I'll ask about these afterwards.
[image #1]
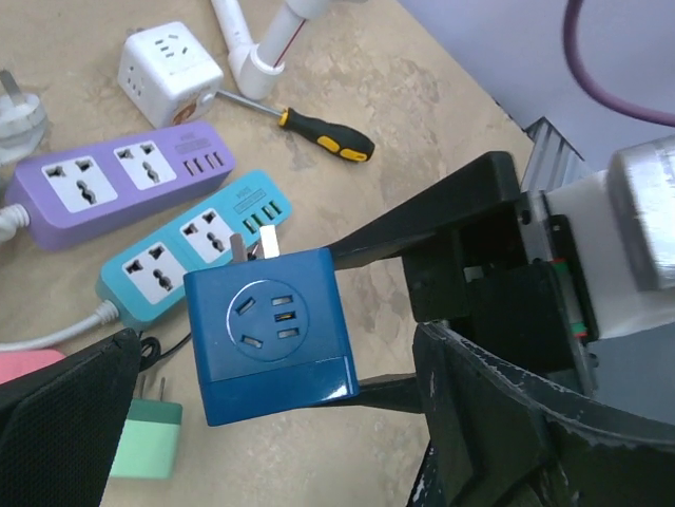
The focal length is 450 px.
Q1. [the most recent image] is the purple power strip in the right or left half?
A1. left

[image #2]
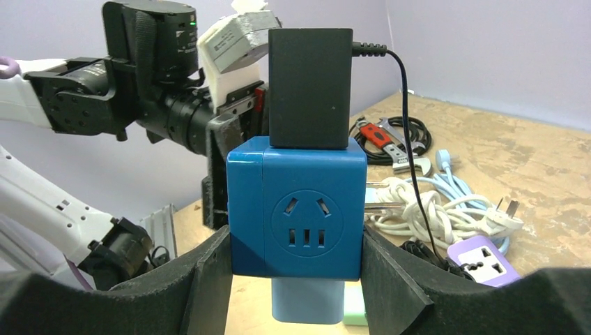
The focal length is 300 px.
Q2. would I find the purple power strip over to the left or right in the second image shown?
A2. right

